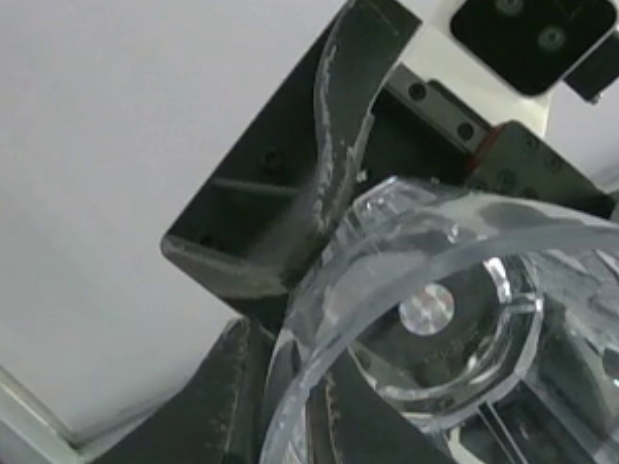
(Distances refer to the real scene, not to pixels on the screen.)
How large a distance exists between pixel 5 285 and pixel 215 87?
0.847 ft

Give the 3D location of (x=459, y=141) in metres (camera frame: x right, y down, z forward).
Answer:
(0.047, -0.029, 0.257)

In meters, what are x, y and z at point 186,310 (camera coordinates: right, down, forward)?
(-0.113, 0.072, 0.737)

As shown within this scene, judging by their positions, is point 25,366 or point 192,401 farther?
point 25,366

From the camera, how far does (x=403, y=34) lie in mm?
236

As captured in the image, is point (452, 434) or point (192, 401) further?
point (452, 434)

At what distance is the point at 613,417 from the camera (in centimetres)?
15.9

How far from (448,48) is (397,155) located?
0.140 ft

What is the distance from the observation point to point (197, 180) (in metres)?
0.661

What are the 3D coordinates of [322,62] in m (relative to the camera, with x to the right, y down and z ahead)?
(0.003, -0.045, 0.216)

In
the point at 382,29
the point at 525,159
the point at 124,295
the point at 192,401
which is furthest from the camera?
the point at 124,295

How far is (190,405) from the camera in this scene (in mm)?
100

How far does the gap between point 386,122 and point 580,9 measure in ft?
0.234

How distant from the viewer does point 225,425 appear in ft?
0.306

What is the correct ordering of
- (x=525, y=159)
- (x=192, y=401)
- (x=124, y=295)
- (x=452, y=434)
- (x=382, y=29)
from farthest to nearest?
1. (x=124, y=295)
2. (x=525, y=159)
3. (x=382, y=29)
4. (x=452, y=434)
5. (x=192, y=401)

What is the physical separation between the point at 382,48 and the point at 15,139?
18.01 inches

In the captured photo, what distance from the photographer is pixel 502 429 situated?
18.1cm

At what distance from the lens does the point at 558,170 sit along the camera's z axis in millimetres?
256

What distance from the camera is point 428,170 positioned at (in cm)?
26.3

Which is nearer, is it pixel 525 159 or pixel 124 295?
pixel 525 159

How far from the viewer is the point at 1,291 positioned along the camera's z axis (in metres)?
0.691

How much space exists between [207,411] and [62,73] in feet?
1.773

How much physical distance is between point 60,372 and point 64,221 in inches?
6.78
